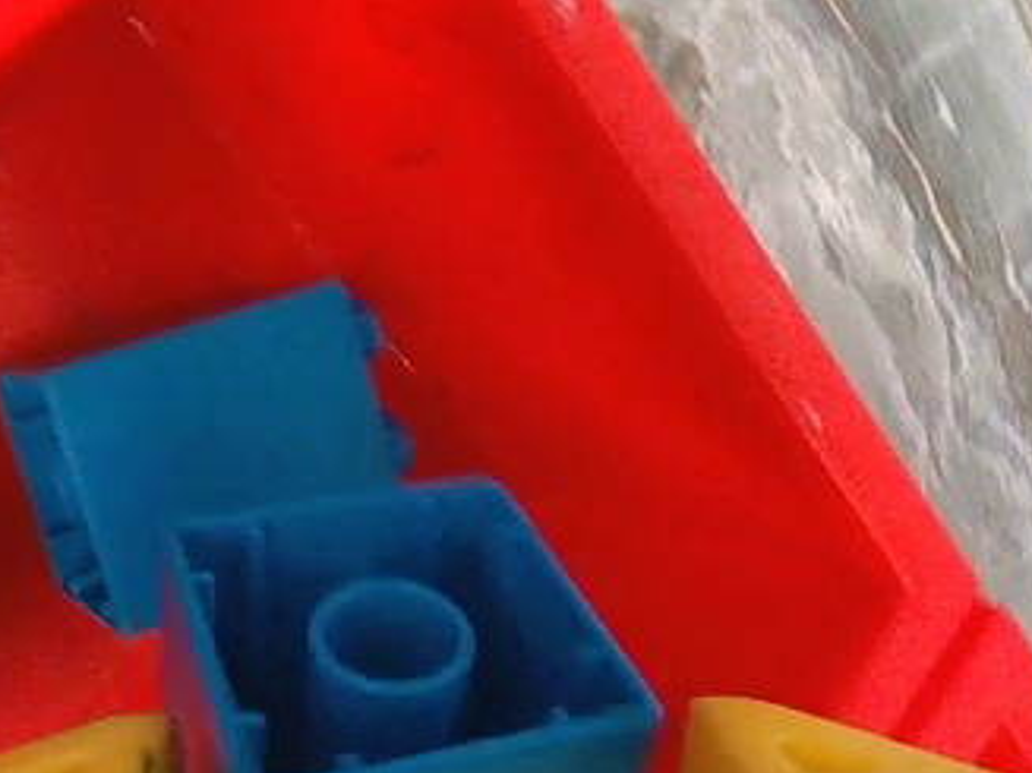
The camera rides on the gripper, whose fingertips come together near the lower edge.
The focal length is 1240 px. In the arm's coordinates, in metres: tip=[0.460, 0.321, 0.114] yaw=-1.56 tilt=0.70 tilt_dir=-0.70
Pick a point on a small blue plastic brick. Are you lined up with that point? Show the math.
Small blue plastic brick: pixel (355, 657)
Spot straight below the gripper: (434, 767)
Offset right in the image ≈ -0.003 m
Offset up in the image ≈ 0.007 m
Image right, in the arm's axes = (cos(yaw), sin(yaw)) = (cos(-1.56), sin(-1.56)) = (0.011, -1.000)
Image up, in the arm's axes = (-sin(yaw), cos(yaw)) = (1.000, 0.011)
Move = offset right · image right + offset up · image up = -0.003 · (0.011, -1.000) + 0.007 · (1.000, 0.011) = (0.007, 0.003) m
Goal = tip + move = (0.460, 0.321) + (0.007, 0.003) = (0.467, 0.324) m
Length of the move = √(0.007² + 0.003²) = 0.008 m
Lined up (within 0.02 m)? 0.008 < 0.02, so yes
